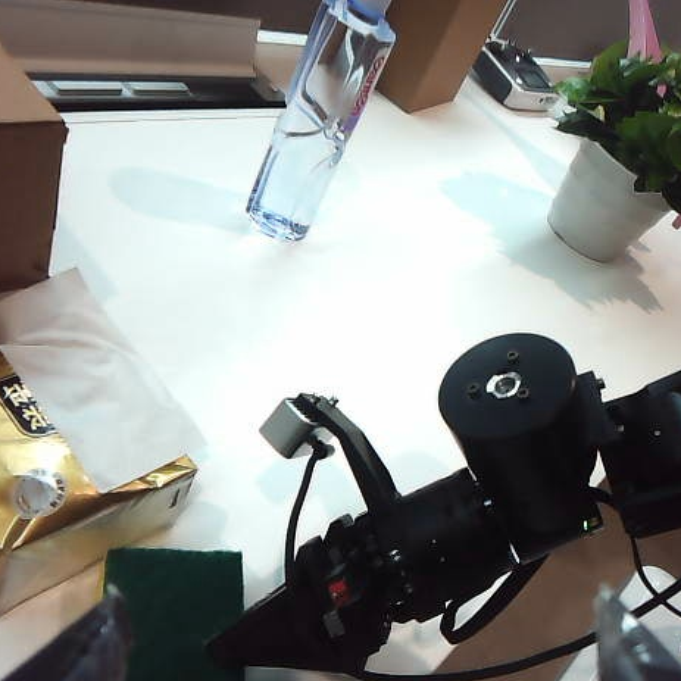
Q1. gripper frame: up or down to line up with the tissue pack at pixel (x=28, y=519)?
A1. Down

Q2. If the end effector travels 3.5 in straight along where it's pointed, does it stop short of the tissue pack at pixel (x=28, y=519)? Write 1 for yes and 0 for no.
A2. 1

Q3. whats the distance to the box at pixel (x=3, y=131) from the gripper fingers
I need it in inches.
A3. 11.9 in

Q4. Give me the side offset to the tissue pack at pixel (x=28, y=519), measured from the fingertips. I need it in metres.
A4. Left by 0.171 m

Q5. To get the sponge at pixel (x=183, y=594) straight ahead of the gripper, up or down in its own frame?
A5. Down

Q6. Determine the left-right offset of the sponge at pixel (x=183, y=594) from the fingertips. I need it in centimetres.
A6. Left by 11.2 cm

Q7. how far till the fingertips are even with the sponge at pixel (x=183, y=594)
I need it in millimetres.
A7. 166 mm

